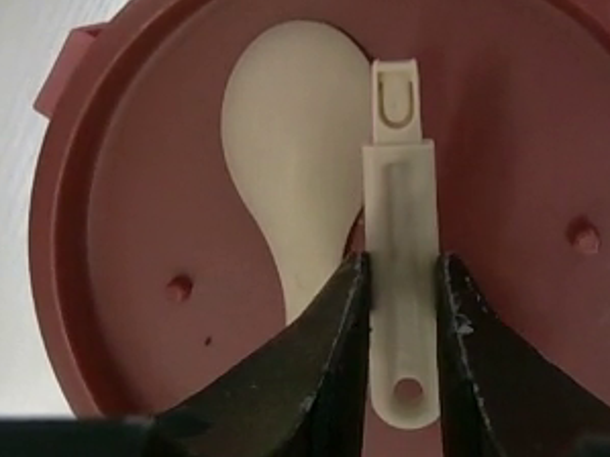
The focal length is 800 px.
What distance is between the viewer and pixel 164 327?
0.186 metres

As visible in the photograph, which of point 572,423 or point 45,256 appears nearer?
point 572,423

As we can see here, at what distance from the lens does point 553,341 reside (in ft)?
0.538

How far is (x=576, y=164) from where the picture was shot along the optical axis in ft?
0.511

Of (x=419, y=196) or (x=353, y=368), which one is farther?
(x=419, y=196)

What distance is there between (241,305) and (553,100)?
0.261 ft

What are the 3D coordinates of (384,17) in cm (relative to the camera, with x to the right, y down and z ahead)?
(1.6, -4.2, 15.7)

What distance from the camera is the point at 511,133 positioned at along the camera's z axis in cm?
15.7

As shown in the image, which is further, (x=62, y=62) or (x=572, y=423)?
(x=62, y=62)

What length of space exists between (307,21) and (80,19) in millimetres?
210

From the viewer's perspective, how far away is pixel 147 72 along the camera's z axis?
6.71 inches

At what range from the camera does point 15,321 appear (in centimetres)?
38.1

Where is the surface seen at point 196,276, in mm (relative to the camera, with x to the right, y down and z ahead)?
(-23, 10, 181)

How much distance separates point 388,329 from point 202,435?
0.079 metres

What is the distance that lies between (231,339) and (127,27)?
70mm

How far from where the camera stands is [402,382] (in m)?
0.155

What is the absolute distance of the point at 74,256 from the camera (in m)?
0.182

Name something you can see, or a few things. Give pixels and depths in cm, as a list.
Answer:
- beige stick (398, 178): 14.3 cm
